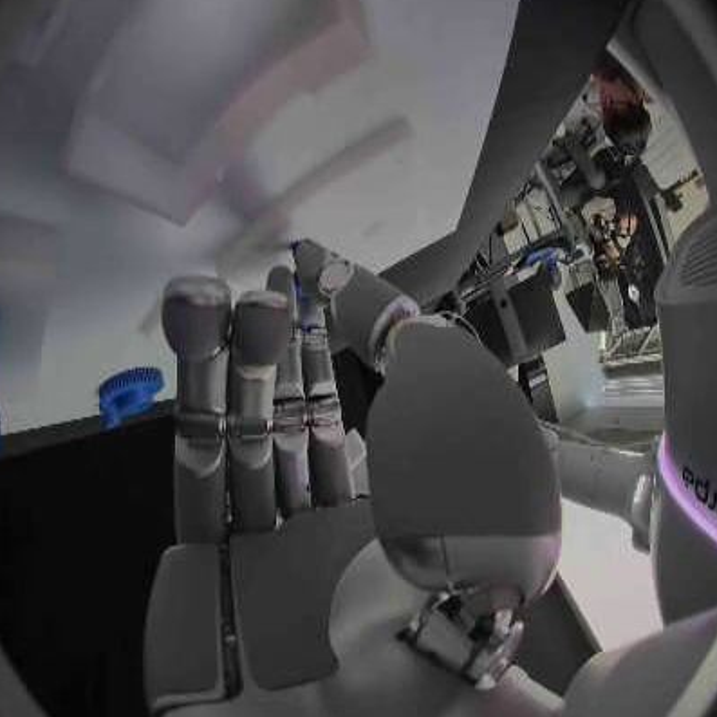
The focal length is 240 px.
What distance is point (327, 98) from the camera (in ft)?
0.21

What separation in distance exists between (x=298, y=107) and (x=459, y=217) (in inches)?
7.57

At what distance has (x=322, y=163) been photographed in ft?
0.29

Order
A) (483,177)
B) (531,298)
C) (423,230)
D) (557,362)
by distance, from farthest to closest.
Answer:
1. (557,362)
2. (531,298)
3. (423,230)
4. (483,177)

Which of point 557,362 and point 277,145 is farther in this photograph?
point 557,362

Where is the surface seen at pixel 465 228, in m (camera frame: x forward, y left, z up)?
(0.241, -0.119, 0.116)

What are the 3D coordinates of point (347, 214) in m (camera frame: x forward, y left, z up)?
(0.129, 0.006, 0.066)

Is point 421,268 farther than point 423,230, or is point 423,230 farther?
point 421,268

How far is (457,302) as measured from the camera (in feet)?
3.49

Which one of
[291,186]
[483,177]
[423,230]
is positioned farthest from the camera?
[423,230]

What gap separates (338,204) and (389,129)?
4.2cm

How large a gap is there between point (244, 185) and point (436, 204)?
14.2cm

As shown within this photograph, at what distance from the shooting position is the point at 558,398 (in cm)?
256.9

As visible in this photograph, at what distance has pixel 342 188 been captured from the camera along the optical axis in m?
0.11

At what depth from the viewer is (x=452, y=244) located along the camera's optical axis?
0.28 m

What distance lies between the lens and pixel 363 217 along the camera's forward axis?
0.14 m

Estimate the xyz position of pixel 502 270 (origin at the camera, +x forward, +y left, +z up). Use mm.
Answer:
(974, -663, 326)

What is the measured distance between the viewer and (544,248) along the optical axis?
0.88 m

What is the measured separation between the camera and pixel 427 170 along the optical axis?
12.3 centimetres

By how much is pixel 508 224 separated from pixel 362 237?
116.2cm

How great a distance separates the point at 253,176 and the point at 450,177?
4.96 inches

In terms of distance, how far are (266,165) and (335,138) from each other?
28 mm

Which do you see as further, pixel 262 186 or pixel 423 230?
pixel 423 230
